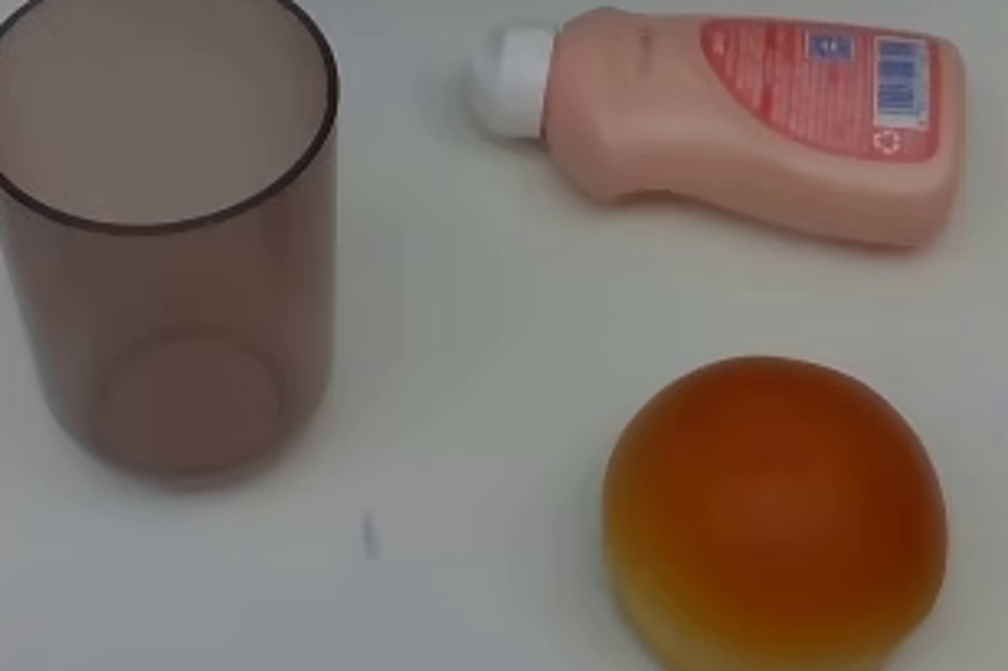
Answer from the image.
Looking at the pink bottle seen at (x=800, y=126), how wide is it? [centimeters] 4.2 cm
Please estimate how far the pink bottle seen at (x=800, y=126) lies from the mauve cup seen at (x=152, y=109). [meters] Close to 0.152 m.
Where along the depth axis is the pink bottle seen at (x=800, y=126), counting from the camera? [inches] Estimated at 17.7 in.
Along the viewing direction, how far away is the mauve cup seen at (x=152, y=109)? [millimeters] Around 391 mm.
